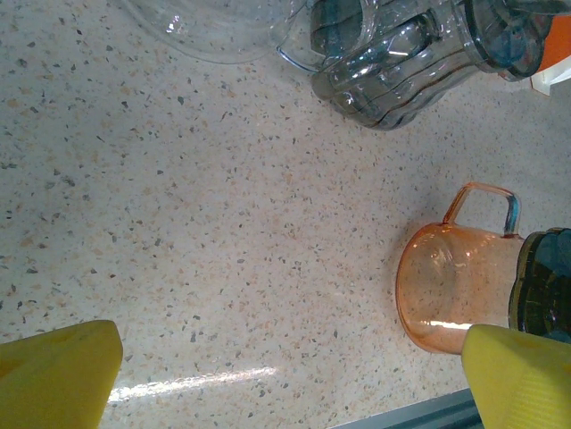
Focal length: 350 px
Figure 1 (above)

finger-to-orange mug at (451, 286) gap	19.6 centimetres.
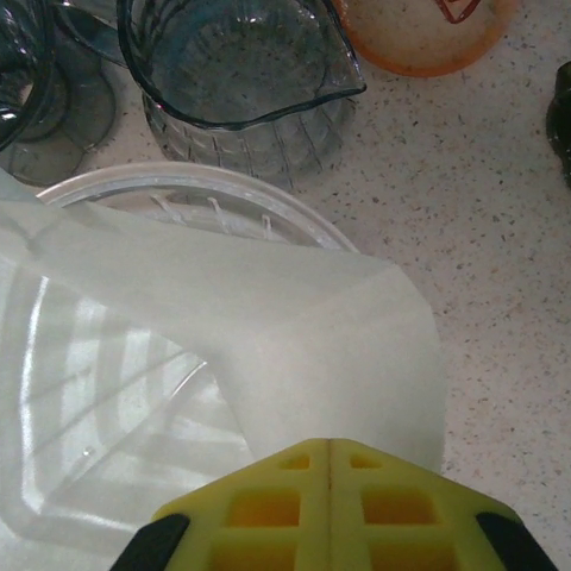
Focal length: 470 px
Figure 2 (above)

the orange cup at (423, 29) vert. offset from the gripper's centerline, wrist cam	Up: 8.9 centimetres.
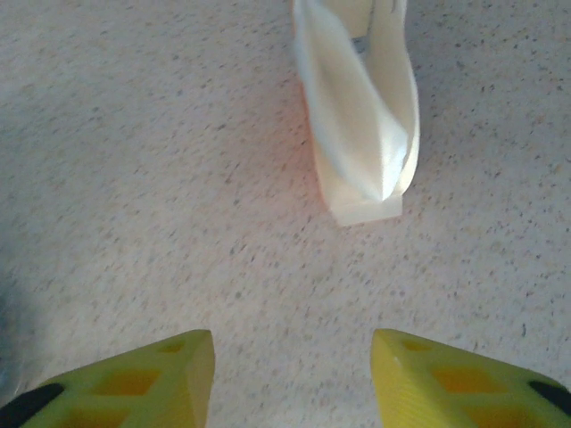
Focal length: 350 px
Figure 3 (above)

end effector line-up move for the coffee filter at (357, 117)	Right: 3.4 centimetres, up: 4.0 centimetres.
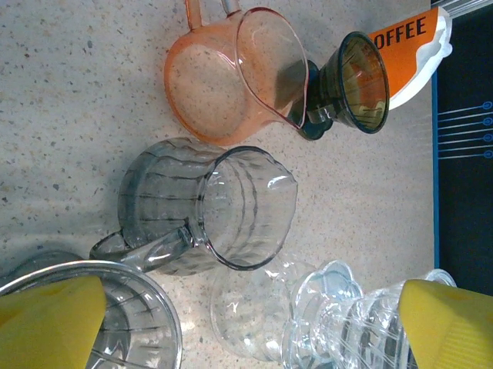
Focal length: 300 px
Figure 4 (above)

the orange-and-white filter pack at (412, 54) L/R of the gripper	Right.
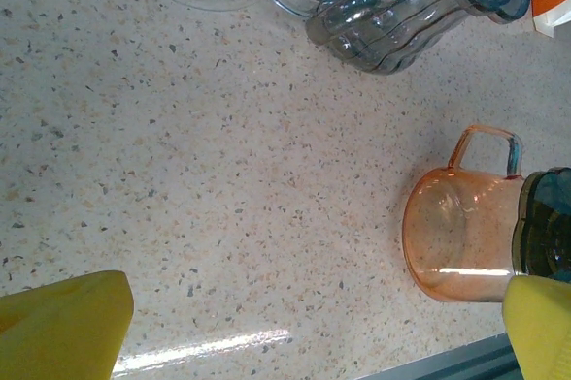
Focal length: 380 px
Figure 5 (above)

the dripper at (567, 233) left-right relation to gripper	Right.
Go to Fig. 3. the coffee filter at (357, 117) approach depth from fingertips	11.2 centimetres.
